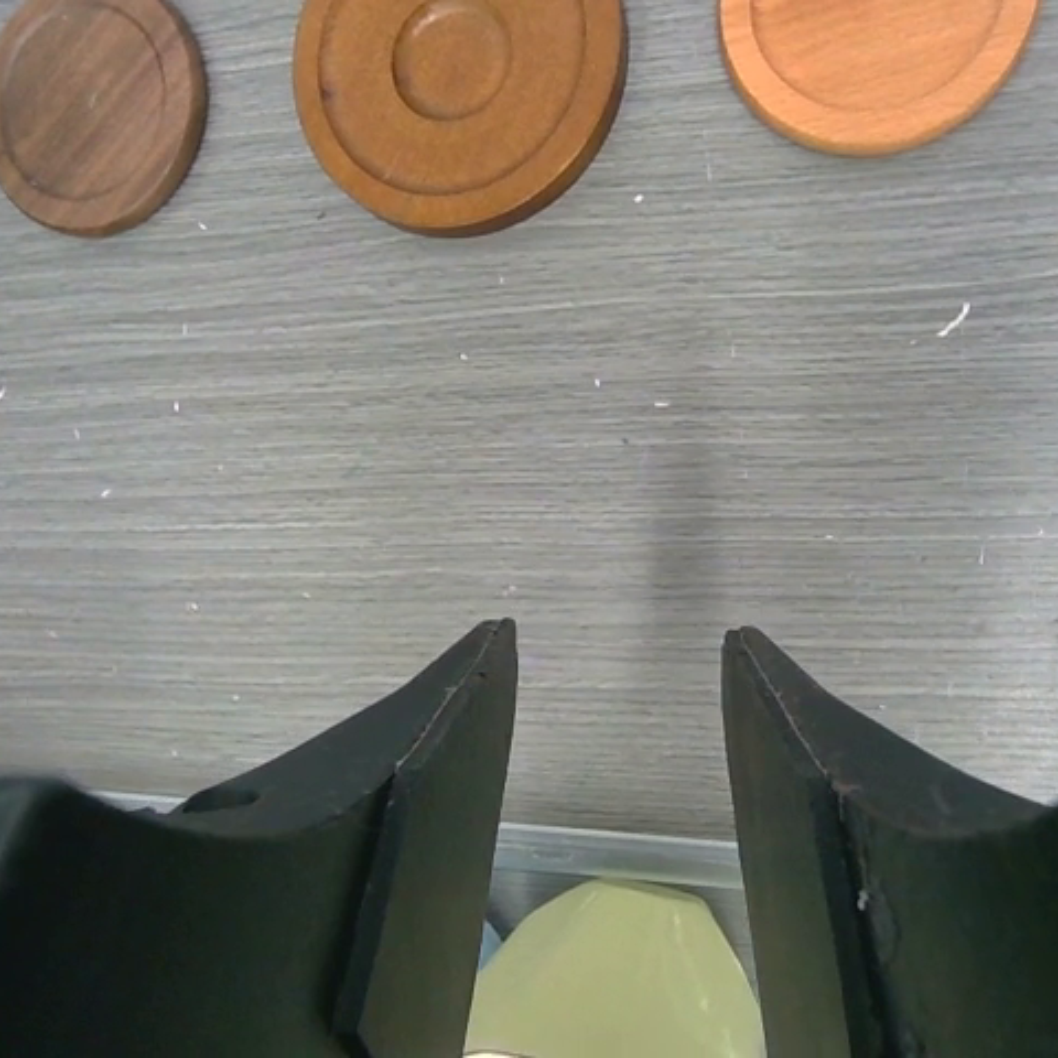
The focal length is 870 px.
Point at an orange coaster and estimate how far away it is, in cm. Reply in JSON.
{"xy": [845, 76], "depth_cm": 24.7}
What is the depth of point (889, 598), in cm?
25.4
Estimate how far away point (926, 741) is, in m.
0.252
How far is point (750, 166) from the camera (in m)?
0.260
